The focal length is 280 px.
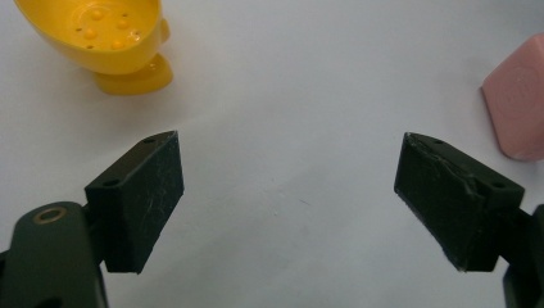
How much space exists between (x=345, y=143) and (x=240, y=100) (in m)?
0.078

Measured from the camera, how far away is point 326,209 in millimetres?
161

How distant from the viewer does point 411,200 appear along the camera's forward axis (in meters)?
0.092

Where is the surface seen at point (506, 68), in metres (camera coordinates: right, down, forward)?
(0.177, -0.065, 0.209)

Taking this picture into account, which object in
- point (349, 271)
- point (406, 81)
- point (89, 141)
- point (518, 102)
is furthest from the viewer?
point (406, 81)

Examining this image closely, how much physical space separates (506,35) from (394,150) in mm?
211

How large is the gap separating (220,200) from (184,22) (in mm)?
166

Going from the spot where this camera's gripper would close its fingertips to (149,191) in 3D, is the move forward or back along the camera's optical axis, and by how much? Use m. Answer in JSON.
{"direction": "back", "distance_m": 0.029}

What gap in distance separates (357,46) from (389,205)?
5.81 inches

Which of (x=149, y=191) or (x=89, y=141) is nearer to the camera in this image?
(x=149, y=191)

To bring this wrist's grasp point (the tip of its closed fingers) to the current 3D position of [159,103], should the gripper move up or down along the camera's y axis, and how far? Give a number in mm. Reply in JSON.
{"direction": "up", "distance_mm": 30}

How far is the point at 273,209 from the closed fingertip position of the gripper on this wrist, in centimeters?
6.1

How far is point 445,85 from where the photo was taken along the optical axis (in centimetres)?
23.1

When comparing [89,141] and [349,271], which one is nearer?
[349,271]

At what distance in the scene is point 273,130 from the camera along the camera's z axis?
0.611 ft

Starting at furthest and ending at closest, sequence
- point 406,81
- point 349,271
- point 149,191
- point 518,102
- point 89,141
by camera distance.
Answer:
1. point 406,81
2. point 518,102
3. point 89,141
4. point 349,271
5. point 149,191

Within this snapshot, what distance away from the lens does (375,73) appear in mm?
228

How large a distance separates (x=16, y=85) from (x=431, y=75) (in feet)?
1.016

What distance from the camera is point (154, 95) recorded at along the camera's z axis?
0.626ft

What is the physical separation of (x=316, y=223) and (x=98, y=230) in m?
0.113

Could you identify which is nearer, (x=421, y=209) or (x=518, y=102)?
(x=421, y=209)

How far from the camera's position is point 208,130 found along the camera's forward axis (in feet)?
0.592

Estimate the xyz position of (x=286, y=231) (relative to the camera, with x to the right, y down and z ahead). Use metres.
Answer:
(0.008, 0.042, 0.151)

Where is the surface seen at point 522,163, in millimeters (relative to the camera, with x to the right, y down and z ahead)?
(178, 7, 197)

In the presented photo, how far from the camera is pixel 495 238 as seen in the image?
6.8 centimetres

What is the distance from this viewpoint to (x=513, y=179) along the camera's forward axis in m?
0.189

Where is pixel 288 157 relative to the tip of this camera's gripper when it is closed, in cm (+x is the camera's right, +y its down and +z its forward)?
(0.5, 0.7, 6.9)
